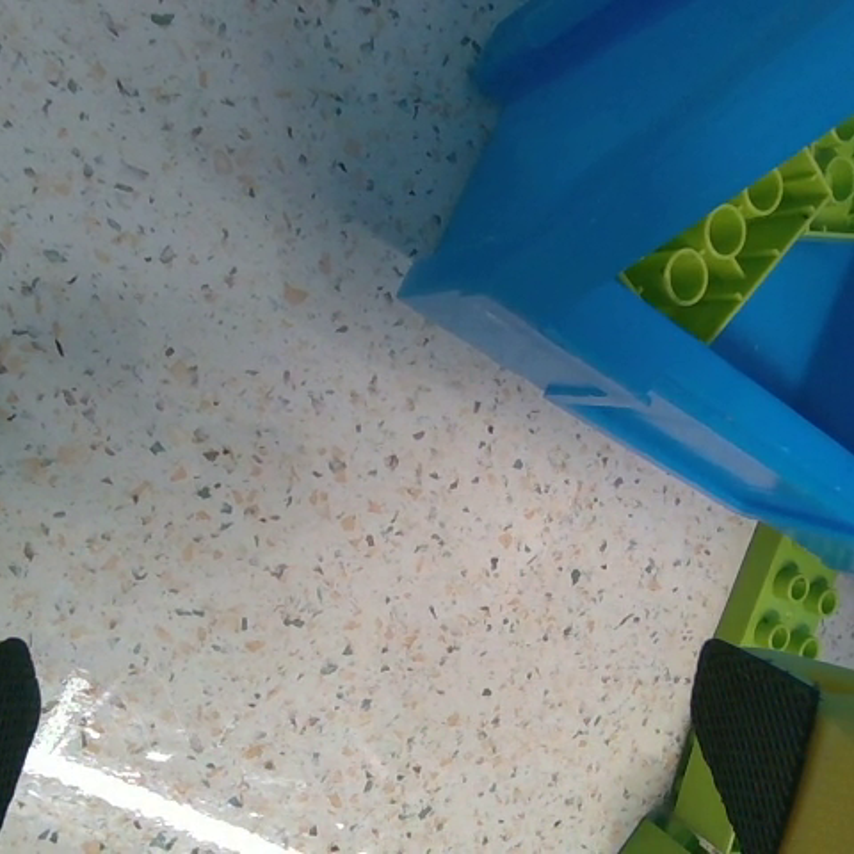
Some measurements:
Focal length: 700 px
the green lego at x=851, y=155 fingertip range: 204 millimeters.
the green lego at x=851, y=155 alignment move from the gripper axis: Right by 136 millimeters, then up by 53 millimeters.
